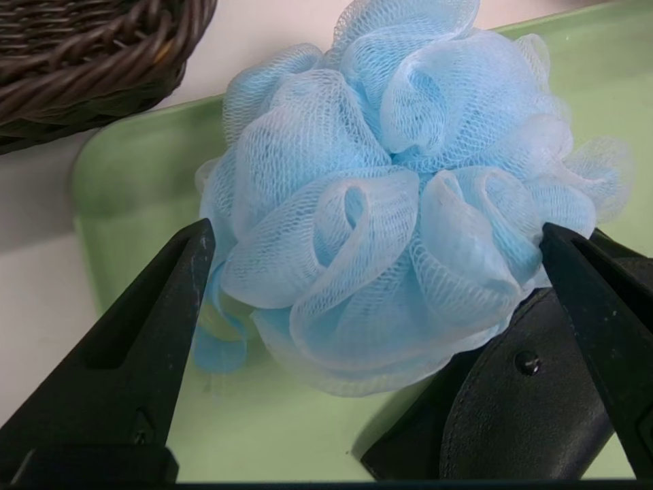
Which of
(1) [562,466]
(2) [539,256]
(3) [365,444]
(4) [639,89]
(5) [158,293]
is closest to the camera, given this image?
(5) [158,293]

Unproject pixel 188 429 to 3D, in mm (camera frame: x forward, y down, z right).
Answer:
(204, 86, -64)

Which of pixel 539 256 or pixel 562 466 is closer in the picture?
pixel 539 256

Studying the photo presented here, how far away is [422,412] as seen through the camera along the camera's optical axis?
0.636 ft

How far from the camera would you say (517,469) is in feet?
0.569

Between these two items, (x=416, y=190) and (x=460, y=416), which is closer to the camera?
(x=416, y=190)

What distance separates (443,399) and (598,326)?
0.365 ft

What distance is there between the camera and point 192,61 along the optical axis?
0.233 meters

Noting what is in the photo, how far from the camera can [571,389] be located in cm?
17.8

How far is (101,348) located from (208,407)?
0.462ft

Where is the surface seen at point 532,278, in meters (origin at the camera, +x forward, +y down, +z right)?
(0.113, 0.009, 0.054)

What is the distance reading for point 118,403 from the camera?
0.068 metres

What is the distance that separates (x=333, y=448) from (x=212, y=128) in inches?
6.58

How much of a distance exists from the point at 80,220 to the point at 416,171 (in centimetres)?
17.5

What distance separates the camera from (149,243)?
21.5 cm

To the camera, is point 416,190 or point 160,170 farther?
point 160,170

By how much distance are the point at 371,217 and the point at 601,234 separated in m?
0.177

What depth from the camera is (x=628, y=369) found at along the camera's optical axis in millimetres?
81

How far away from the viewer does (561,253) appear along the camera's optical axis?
104 millimetres

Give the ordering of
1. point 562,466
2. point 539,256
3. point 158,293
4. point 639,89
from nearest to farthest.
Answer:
point 158,293, point 539,256, point 562,466, point 639,89

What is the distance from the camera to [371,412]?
0.689ft

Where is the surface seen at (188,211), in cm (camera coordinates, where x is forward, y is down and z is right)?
(21.8, -1.6, -6.8)

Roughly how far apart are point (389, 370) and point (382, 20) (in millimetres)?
99
